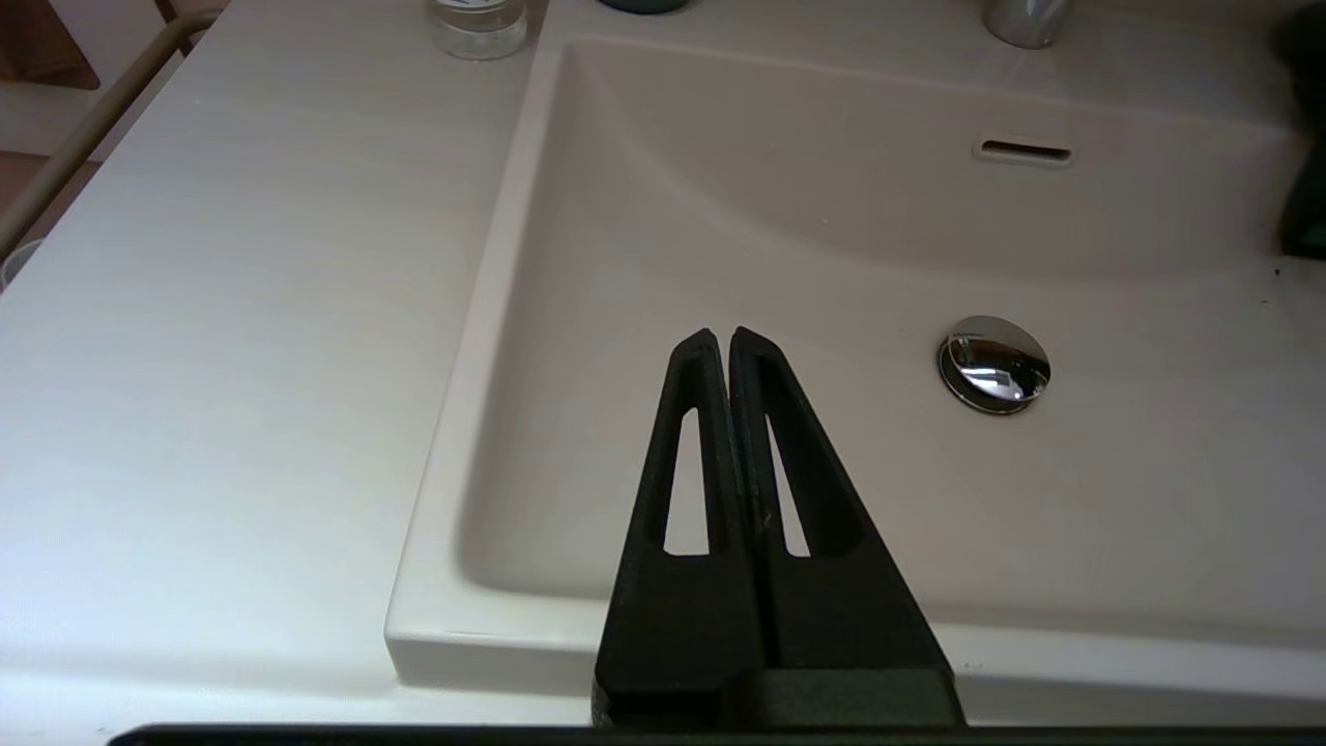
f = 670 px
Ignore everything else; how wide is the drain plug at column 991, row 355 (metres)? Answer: 0.060 metres
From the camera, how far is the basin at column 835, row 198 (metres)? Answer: 0.415 metres
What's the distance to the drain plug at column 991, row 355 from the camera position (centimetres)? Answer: 40.0 centimetres
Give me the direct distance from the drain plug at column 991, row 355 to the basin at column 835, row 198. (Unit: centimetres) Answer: 13.4 centimetres
